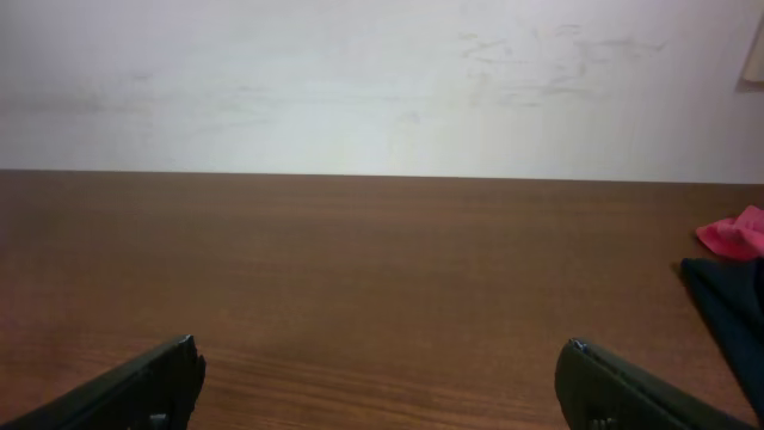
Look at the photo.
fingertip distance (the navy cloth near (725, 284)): 39.4 centimeters.
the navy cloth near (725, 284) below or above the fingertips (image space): Above.
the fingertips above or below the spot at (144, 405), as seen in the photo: Above.
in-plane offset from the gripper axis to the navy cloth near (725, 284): 30.6 centimeters to the right and 12.7 centimeters down.
